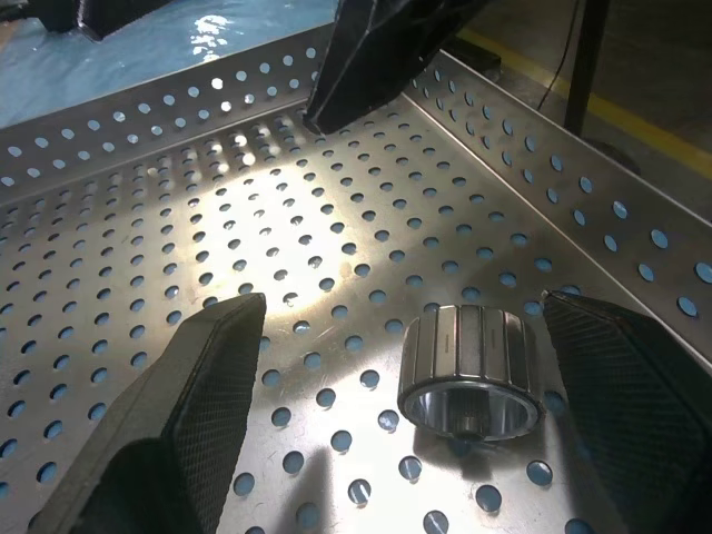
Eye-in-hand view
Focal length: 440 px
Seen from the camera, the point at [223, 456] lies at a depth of 7.4 cm.
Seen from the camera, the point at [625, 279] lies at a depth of 14.2 cm.
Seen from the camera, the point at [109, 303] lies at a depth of 18.2 cm.
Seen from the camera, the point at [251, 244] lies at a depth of 19.0 cm.
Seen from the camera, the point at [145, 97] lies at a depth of 25.5 cm.
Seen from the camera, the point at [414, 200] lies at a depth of 18.7 cm.
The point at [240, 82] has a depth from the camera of 26.4 cm.
